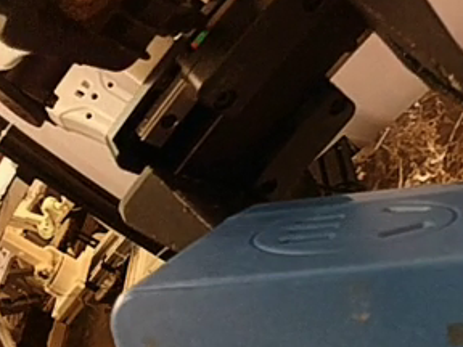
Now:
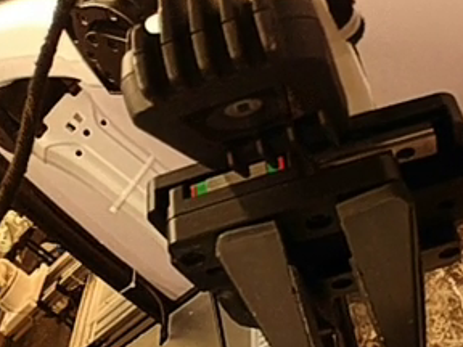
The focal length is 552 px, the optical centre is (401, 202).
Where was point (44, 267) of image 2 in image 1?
[89, 249]
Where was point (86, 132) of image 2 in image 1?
[94, 96]
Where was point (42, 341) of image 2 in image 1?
[102, 329]
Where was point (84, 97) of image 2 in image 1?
hidden
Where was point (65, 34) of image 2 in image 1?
out of view
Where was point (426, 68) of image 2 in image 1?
out of view
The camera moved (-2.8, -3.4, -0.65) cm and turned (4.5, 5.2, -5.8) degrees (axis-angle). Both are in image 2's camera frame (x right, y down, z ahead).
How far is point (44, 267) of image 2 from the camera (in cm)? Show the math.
Same point in image 1: (89, 249)
Lens distortion: too large to triangulate
Depth by eye ≈ 116.0 cm
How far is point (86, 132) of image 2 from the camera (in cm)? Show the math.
Same point in image 1: (94, 96)
Lens distortion: too large to triangulate
Depth by eye ≈ 40.2 cm
